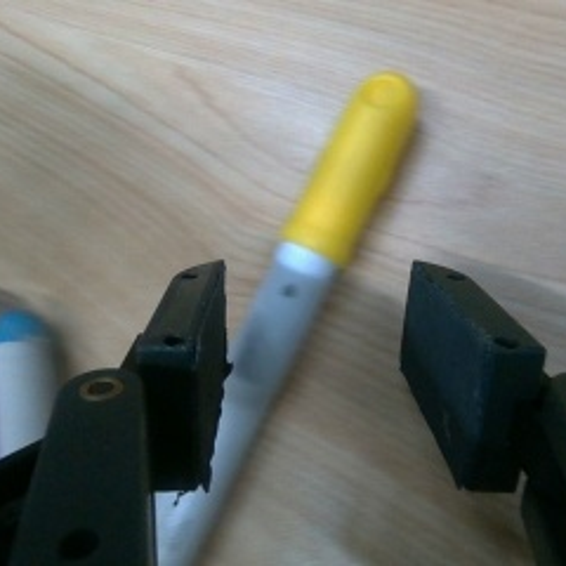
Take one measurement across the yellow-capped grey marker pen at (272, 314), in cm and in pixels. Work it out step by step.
True size ≈ 1.3 cm
Opposite edges: (252, 304), (304, 331)
Apparent size = √((304 − 252)² + (331 − 304)²) = 59 px
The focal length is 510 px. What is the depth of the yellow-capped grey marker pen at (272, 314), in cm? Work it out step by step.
Distance from the camera = focal length × true size ÷ apparent size = 510 × 1.3 ÷ 59 = 11.2 cm
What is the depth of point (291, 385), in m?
0.124
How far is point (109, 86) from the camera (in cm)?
16.6
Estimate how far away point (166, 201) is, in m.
0.148
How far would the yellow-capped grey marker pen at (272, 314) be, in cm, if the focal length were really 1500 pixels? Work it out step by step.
Distance from the camera = focal length × true size ÷ apparent size = 1500 × 1.3 ÷ 59 = 33.1 cm
